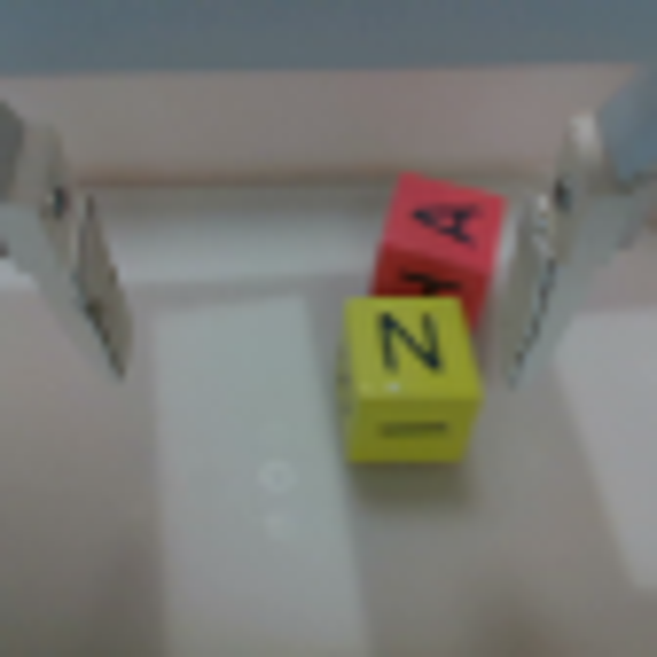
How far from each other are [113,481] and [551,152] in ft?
0.64

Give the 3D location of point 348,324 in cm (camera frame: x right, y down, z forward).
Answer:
(0.3, -0.2, 22.5)

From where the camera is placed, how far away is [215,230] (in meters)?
0.28

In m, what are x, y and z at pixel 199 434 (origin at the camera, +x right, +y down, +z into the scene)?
(-0.039, 0.030, 0.237)

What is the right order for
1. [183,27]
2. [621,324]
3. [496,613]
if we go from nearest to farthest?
[496,613] < [183,27] < [621,324]

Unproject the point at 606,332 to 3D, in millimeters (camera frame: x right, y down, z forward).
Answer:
(88, 1, 271)

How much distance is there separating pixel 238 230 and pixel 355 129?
0.06 m

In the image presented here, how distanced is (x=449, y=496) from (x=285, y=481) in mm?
46

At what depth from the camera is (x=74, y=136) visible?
0.28 m

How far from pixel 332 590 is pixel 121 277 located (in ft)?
0.40

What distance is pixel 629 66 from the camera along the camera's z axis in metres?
0.28

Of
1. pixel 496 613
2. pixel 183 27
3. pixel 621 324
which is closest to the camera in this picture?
pixel 496 613

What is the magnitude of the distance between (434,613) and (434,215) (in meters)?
0.11

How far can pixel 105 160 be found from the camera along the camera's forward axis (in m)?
0.28

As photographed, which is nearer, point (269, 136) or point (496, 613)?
point (496, 613)

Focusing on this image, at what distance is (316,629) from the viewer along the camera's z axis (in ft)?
0.68

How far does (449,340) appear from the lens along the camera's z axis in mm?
222

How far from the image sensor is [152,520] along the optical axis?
0.725ft

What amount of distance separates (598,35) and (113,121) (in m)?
0.16

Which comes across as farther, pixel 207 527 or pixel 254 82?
pixel 254 82

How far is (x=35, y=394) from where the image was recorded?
0.24m

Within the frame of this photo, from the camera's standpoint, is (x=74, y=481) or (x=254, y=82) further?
(x=254, y=82)

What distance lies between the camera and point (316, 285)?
273 millimetres
